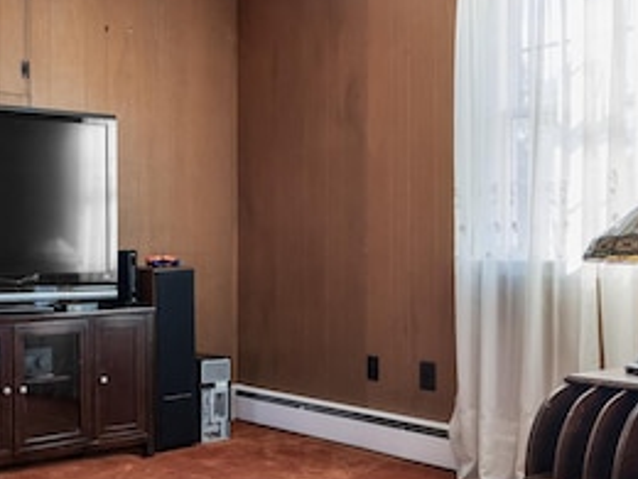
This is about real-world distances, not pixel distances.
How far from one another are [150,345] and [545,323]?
1.72 meters

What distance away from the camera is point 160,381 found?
4.37m

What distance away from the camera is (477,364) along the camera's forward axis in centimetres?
399

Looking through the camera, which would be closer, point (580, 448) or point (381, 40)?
point (580, 448)

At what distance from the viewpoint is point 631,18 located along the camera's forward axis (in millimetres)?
3571

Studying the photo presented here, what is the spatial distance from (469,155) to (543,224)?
458 mm

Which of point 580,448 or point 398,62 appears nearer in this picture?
point 580,448

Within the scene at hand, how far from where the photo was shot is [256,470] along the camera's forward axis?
403 centimetres

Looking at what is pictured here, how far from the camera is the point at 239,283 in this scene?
5.31 meters

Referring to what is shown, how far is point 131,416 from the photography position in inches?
167

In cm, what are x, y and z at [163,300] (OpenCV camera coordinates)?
(-73, 29, 441)

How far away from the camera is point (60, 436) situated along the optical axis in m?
4.00

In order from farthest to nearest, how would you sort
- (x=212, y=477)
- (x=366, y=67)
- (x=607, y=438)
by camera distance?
(x=366, y=67)
(x=212, y=477)
(x=607, y=438)

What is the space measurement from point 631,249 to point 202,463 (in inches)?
82.3

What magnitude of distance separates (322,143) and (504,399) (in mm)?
1596

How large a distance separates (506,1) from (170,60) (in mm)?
1868

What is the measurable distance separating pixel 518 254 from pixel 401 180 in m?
0.75

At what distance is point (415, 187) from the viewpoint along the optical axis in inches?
172

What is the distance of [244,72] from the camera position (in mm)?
5278

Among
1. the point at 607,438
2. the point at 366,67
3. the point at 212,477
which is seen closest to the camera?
the point at 607,438

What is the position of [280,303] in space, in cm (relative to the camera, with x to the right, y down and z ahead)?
(-21, 34, 505)

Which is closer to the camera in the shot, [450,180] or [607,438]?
[607,438]

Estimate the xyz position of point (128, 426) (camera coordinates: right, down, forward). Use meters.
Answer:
(-0.86, 0.84, 4.23)
